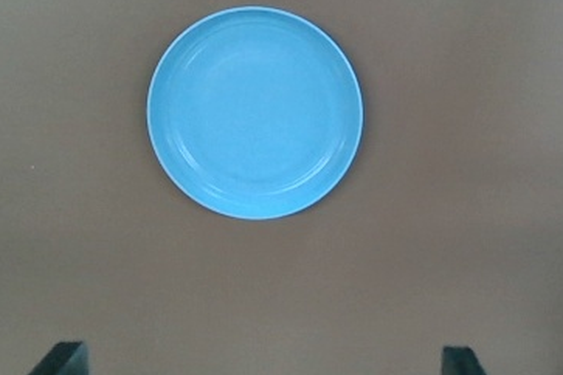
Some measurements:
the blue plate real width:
19.9 cm
